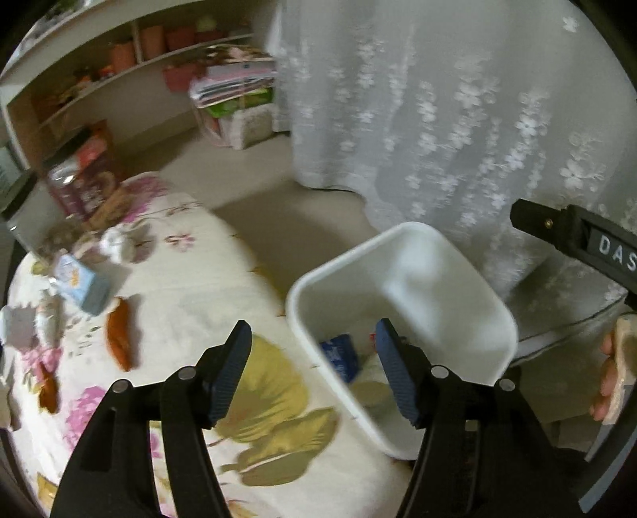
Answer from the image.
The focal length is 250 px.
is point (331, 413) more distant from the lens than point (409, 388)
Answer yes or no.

Yes.

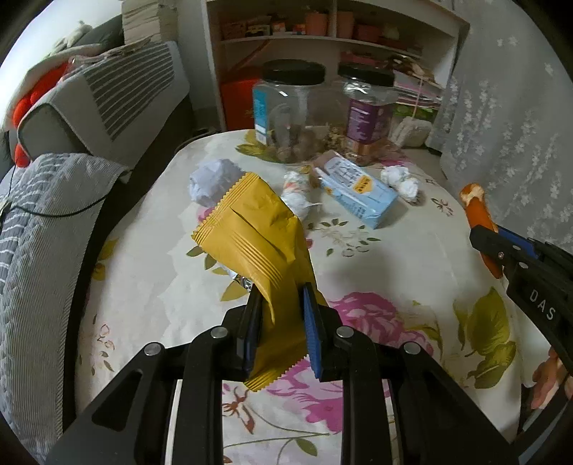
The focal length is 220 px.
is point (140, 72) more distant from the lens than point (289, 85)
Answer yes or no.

Yes.

